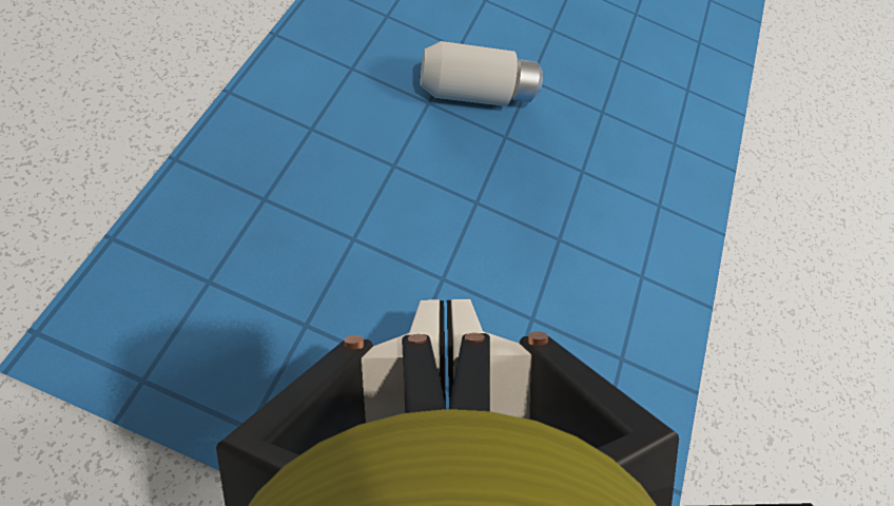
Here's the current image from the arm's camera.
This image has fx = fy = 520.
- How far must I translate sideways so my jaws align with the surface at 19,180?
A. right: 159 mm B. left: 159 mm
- B
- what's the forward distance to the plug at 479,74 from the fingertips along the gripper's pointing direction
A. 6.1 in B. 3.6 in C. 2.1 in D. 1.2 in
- B
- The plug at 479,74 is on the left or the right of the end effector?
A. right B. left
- A
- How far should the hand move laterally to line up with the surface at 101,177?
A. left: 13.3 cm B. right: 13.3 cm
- A
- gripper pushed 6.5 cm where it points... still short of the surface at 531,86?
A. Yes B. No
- A
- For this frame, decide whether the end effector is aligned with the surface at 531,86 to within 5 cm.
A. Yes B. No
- B
